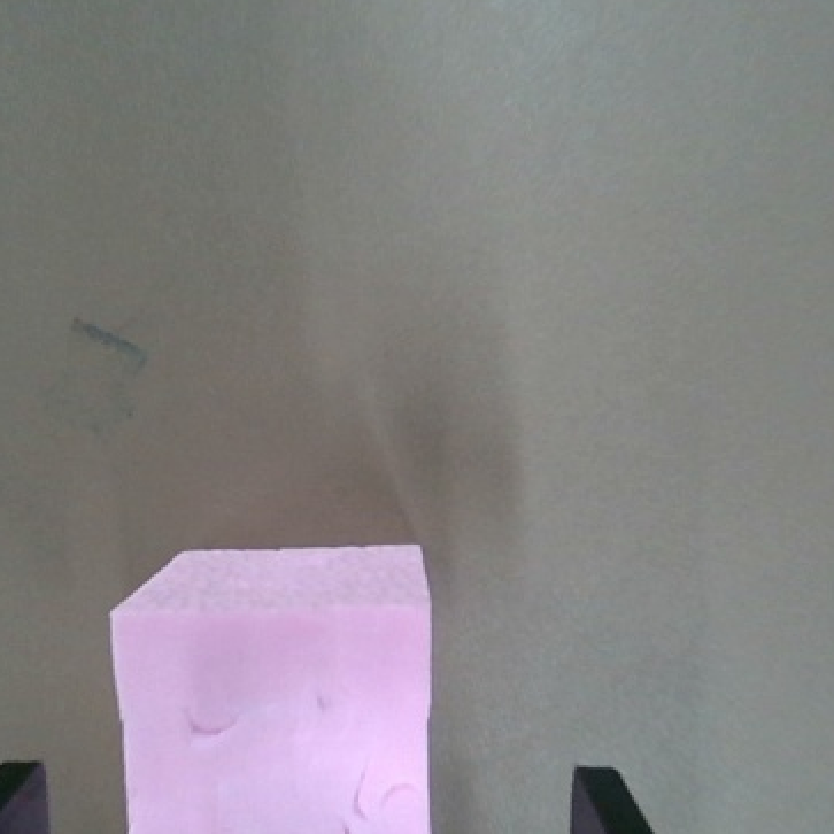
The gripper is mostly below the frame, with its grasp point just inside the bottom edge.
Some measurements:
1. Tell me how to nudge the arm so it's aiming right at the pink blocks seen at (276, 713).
left: 5 millimetres, then up: 22 millimetres
